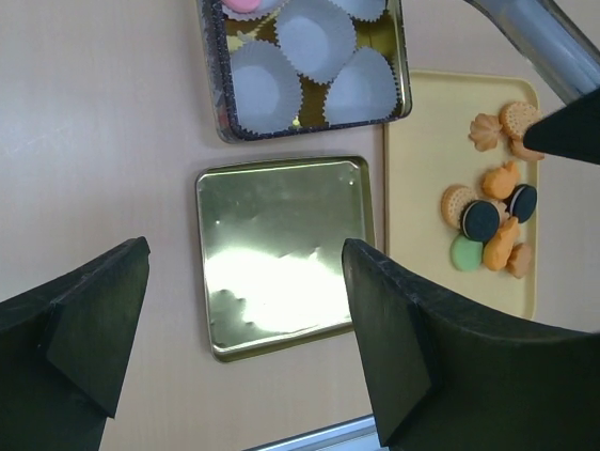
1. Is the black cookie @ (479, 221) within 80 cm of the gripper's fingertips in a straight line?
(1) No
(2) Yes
2
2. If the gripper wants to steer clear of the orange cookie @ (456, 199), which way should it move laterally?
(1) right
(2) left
2
